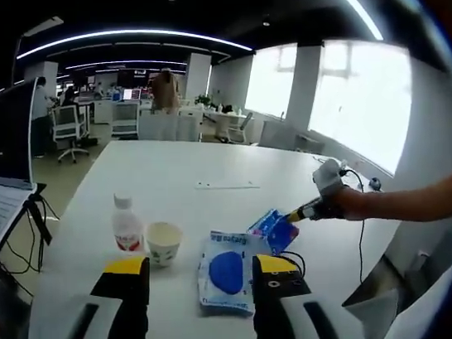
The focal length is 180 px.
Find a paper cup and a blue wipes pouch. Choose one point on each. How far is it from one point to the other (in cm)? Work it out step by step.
Paper cup: at (163, 241), depth ≈ 31.5 cm
Blue wipes pouch: at (273, 230), depth ≈ 42.5 cm
Offset in the image plane ≈ 26.5 cm
Depth offset = 42.5 − 31.5 = 11.0 cm
Straight-line distance = √(offset in the image plane² + depth offset²) = √(26.5² + 11.0²) = 28.7 cm
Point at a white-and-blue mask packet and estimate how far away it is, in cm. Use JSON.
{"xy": [227, 272], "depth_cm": 34.1}
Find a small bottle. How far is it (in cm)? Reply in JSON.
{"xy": [127, 225], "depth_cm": 27.1}
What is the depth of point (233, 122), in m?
3.798
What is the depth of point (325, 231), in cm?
50.1
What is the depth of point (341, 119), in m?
1.993
